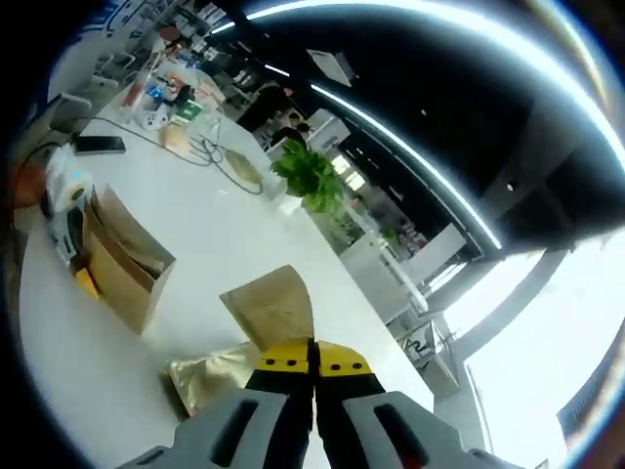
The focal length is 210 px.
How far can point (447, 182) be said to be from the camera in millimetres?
3333

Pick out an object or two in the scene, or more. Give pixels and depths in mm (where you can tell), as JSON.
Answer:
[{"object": "mask", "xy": [271, 309]}, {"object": "tan open-topped carton", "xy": [122, 259]}, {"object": "plant", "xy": [311, 176], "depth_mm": 791}, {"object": "shiny gold packet", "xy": [210, 376], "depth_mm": 197}]

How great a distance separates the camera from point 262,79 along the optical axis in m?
4.56

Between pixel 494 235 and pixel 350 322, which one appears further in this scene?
pixel 494 235

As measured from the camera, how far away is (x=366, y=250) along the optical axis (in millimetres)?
1171

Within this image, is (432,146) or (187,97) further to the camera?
(432,146)

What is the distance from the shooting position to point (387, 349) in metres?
0.78

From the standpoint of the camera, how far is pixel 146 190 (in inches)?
13.39

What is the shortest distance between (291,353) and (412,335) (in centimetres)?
269.6

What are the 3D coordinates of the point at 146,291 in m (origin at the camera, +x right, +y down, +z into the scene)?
(-0.155, 0.046, 0.133)

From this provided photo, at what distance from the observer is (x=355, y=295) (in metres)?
0.93

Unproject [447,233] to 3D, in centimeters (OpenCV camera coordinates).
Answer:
(310.8, -18.1, 443.1)

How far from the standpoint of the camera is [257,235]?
2.058ft

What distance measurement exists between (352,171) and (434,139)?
3.04 m

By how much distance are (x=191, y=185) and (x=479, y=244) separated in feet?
17.05

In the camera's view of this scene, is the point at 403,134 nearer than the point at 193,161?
No

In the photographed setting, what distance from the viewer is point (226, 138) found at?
1.01 m

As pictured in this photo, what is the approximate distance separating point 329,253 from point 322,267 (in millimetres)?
211
